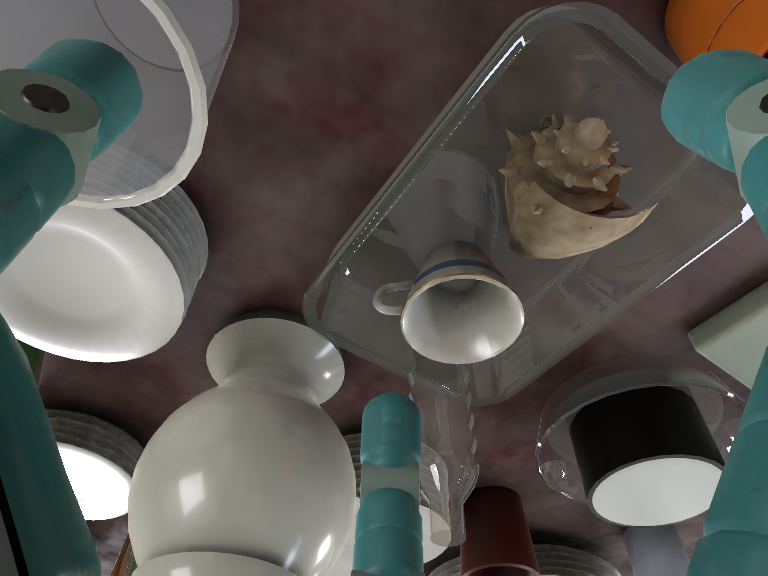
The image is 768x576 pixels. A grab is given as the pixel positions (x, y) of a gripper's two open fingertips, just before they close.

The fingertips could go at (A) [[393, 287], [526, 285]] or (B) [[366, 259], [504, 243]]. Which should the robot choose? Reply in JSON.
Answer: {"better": "A", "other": "slips"}

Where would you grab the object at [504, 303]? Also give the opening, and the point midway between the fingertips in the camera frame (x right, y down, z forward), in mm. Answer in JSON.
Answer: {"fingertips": [[394, 293], [524, 279]], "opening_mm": 90, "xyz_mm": [52, -1, 400]}

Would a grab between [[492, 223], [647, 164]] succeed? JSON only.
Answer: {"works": true}

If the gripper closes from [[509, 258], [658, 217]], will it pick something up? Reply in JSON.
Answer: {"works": false, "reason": "slips"}

